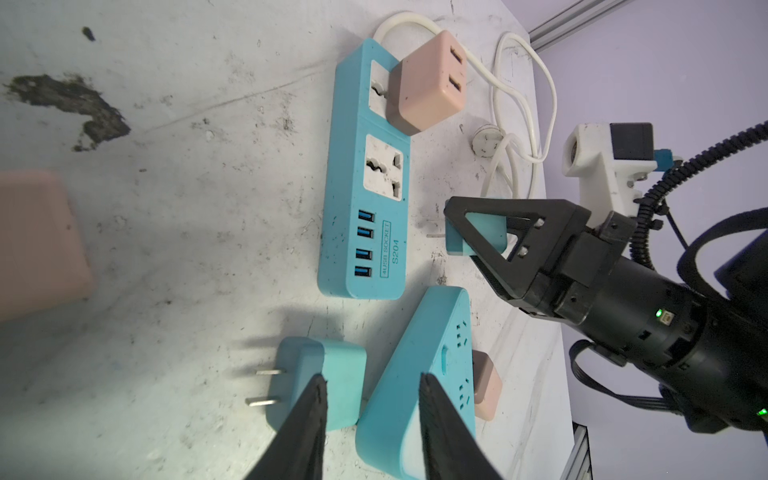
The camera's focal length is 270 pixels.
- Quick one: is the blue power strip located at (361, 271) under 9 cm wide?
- yes
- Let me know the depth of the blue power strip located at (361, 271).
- around 16.2 cm
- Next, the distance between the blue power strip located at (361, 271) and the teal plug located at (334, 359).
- around 4.7 cm
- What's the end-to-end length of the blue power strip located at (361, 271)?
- around 15.7 cm
